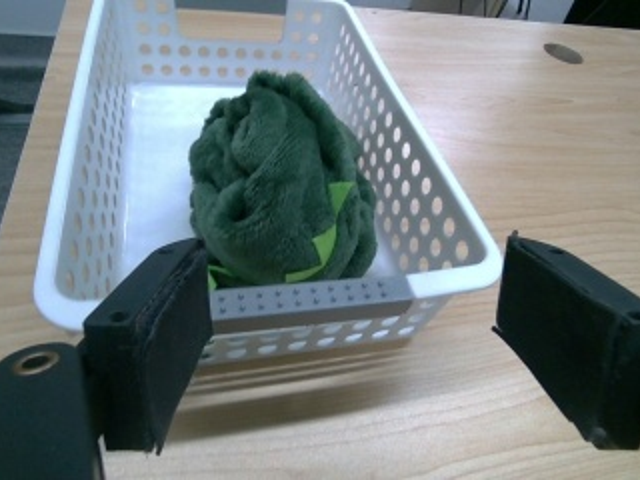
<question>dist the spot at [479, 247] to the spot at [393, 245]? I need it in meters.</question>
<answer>Approximately 0.076 meters.</answer>
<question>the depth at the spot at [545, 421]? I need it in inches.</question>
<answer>Roughly 8.5 inches.</answer>
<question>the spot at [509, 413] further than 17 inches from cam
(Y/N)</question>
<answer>N.</answer>
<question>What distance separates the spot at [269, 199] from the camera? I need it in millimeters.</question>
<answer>Roughly 161 millimeters from the viewpoint.</answer>
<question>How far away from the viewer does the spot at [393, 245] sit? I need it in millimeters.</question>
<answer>It's about 257 millimeters away.</answer>
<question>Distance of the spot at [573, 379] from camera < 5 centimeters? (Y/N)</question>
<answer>N.</answer>
